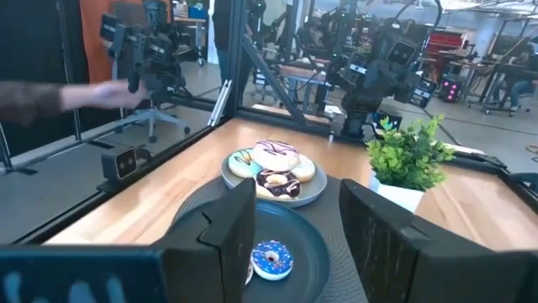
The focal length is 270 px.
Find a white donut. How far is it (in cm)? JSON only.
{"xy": [275, 155], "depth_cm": 46.7}
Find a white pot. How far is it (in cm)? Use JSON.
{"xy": [406, 197], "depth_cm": 40.9}
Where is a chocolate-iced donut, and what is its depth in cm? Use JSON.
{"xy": [277, 184], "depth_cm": 44.3}
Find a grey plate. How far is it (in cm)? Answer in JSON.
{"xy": [313, 188], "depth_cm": 48.8}
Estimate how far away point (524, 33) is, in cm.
358.2
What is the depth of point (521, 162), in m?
2.78
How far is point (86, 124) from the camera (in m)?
2.68
